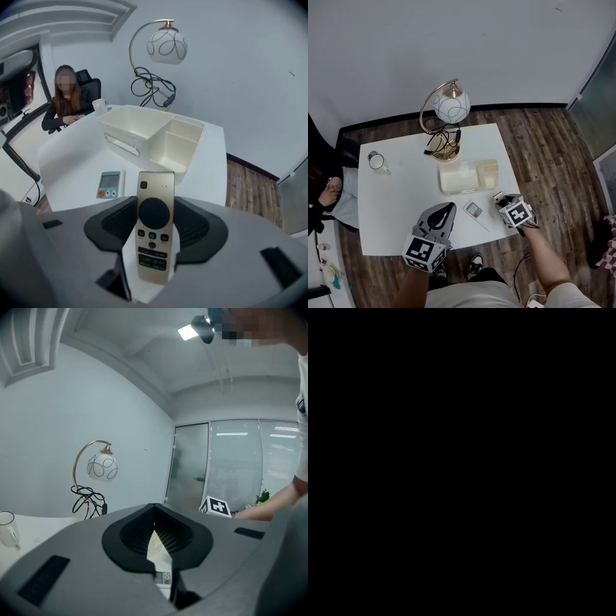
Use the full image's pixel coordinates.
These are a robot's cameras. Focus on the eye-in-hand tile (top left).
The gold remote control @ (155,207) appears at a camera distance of 90 millimeters.
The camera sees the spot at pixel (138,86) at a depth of 1161 millimeters.
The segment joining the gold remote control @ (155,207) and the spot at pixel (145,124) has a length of 239 millimeters.
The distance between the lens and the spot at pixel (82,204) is 155 millimeters.
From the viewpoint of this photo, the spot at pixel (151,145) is 161 millimeters away.
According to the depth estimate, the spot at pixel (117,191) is 169 millimeters from the camera.
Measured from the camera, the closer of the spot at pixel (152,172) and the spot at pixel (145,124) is the spot at pixel (152,172).
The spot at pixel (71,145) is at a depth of 297 millimeters.
